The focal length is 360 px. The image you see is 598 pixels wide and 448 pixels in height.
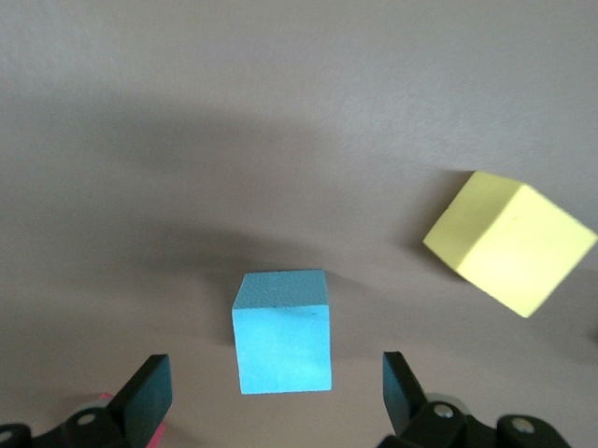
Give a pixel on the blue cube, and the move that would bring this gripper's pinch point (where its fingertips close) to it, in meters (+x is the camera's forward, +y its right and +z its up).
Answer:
[282, 332], offset (0.054, 0.000, -0.005)

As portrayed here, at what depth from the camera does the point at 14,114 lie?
0.791 feet

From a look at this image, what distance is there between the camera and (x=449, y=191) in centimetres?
25.8

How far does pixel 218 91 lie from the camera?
239 mm

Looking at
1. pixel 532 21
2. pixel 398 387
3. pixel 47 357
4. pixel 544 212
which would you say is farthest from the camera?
pixel 47 357

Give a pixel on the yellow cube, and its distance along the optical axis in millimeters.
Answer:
[508, 241], 204 millimeters

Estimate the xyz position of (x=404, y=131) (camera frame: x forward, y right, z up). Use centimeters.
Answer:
(24.6, 7.0, 6.5)

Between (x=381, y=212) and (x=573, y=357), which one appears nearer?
(x=381, y=212)

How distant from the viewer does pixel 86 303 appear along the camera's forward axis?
0.910 feet

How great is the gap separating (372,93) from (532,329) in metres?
0.23

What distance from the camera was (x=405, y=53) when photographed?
23.4 cm

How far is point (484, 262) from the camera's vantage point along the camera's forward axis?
0.21m

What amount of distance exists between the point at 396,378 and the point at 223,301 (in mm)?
179

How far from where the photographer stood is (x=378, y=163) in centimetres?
25.2

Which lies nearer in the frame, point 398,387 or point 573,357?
point 398,387

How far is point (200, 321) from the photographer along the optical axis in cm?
28.2

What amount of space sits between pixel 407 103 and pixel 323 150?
0.06 meters

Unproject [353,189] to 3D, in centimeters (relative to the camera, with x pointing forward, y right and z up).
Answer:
(25.7, 3.7, 2.5)

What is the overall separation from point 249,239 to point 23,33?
0.20 metres
